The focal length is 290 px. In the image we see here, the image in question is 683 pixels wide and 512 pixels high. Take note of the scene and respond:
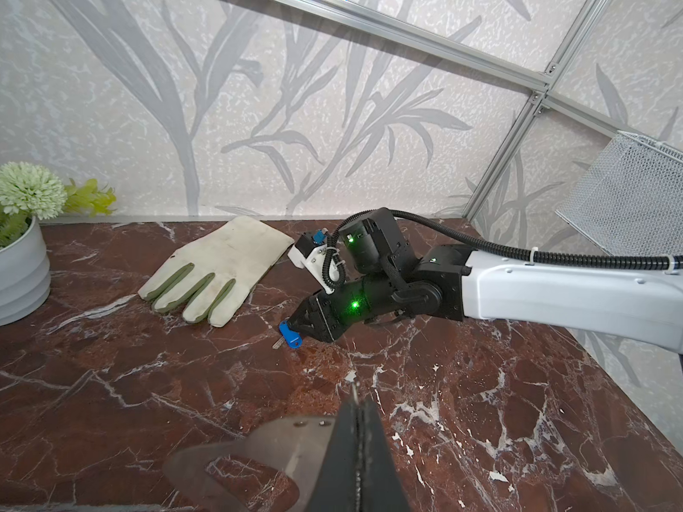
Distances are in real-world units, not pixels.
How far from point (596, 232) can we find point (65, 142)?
3.250 ft

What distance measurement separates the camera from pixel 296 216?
2.365 ft

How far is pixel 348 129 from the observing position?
640mm

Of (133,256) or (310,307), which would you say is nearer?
(310,307)

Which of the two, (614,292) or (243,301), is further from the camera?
(243,301)

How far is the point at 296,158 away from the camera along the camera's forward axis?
0.641 metres

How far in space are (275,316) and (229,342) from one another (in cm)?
8.0

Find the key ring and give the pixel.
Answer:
[291, 336]

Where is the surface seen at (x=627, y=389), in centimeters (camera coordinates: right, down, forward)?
(64.5, 28.2, 60.9)

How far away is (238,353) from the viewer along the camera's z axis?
1.429ft

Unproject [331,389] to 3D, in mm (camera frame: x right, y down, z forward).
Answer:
(-14, 186, 429)

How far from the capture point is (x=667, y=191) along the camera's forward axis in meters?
0.507

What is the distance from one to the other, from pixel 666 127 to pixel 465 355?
58.6 centimetres

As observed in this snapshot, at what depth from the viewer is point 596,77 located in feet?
2.065

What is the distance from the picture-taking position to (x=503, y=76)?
2.092 ft

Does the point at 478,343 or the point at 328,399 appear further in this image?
the point at 478,343

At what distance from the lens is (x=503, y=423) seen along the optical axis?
45.5 centimetres

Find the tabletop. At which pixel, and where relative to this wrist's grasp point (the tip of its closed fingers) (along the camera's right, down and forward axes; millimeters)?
[83, 354], offset (-334, 68, 293)

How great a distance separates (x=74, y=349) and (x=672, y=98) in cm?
107.7
